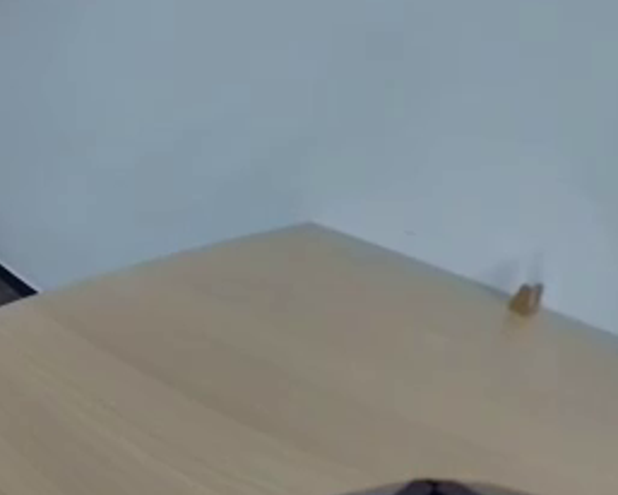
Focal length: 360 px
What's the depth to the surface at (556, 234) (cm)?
67.6cm
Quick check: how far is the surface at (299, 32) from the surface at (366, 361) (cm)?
80.1cm
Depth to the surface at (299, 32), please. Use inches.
33.3in
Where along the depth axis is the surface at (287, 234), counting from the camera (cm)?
74.3cm
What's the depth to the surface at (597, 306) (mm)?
650mm
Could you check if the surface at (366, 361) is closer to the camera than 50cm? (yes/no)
yes
